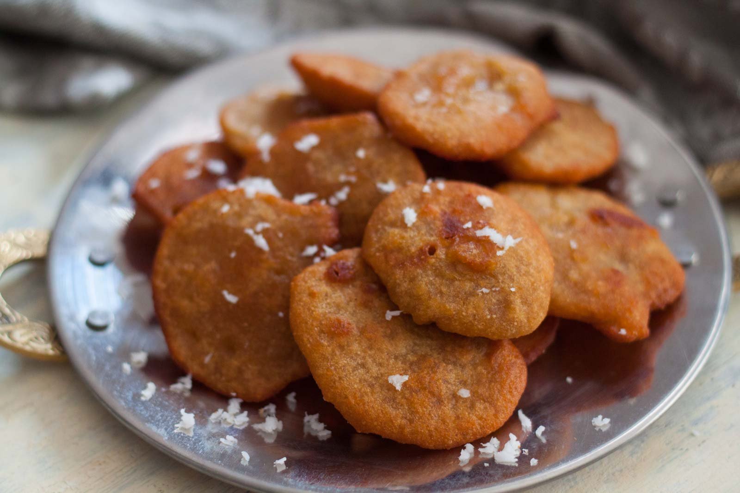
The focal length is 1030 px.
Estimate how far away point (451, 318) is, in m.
0.261
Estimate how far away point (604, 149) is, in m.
0.329
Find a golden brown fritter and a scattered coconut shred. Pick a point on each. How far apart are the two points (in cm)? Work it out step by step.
Golden brown fritter: at (399, 350), depth ≈ 26.5 cm
Scattered coconut shred: at (498, 239), depth ≈ 26.8 cm
Gap across the image ≈ 3.9 cm
Depth gap = 26.8 - 26.5 = 0.3 cm
Straight-line distance = √(gap across the image² + depth gap²) = √(3.9² + 0.3²) = 3.9 cm
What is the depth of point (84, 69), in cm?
39.4
